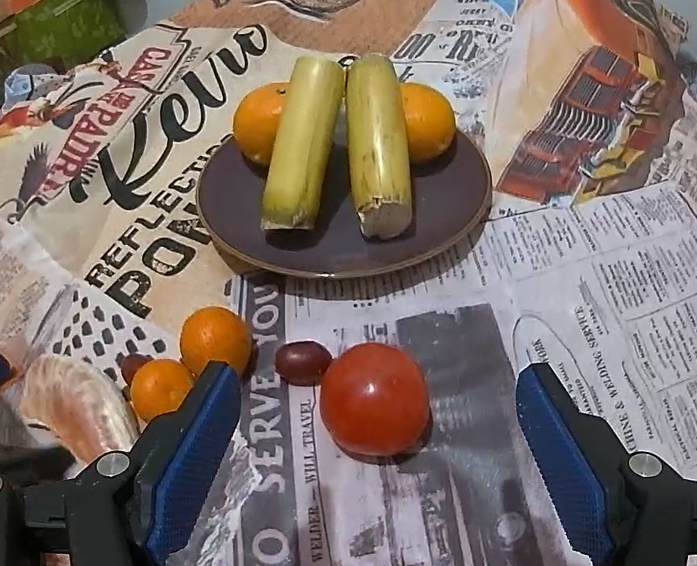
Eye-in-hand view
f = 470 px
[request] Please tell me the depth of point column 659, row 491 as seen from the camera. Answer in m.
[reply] I'd estimate 0.062 meters.
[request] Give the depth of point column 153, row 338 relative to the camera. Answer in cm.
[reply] 25.1 centimeters, roughly.
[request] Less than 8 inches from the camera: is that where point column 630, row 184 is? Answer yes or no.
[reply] No.
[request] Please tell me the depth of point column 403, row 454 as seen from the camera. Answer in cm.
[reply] 20.1 centimeters from the camera.
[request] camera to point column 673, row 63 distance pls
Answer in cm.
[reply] I'd estimate 38.5 centimeters.
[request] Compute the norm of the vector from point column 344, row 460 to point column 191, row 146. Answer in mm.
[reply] I'd say 285 millimeters.
